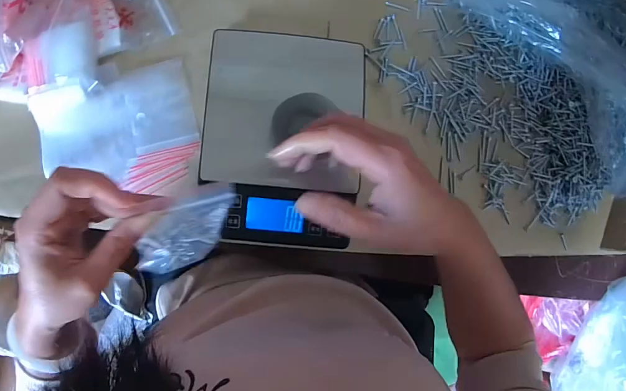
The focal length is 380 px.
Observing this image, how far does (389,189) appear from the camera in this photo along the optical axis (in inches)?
8.93

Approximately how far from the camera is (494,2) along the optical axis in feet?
1.402

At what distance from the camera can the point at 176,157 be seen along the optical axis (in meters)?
0.390

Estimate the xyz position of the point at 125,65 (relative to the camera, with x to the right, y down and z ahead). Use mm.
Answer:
(-204, -148, 374)

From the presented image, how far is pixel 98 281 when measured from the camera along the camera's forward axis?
0.192 meters

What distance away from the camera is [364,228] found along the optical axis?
0.769ft

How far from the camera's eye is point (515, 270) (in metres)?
0.482

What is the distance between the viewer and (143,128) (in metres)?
0.381

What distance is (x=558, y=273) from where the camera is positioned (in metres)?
0.484

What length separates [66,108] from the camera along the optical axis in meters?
0.355

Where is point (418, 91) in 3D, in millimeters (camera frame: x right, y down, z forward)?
(129, -121, 433)
